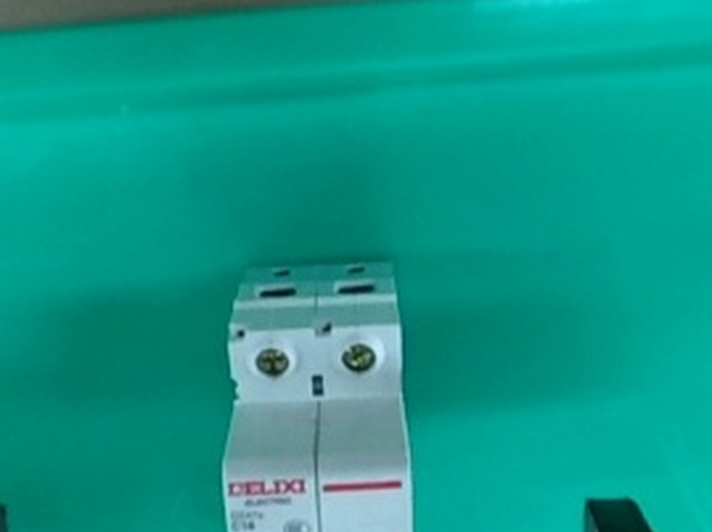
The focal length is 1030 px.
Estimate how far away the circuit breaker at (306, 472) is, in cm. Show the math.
True size ≈ 3.4 cm
Edge pixels: (222, 477), (407, 468)
Size in pixels = √((407 - 222)² + (477 - 468)²) = 185 px
Distance from the camera = focal length · true size / size in pixels = 1030 · 3.4 / 185 = 18.9 cm
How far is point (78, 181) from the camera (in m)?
0.242
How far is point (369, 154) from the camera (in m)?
0.241
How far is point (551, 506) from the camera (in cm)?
26.6
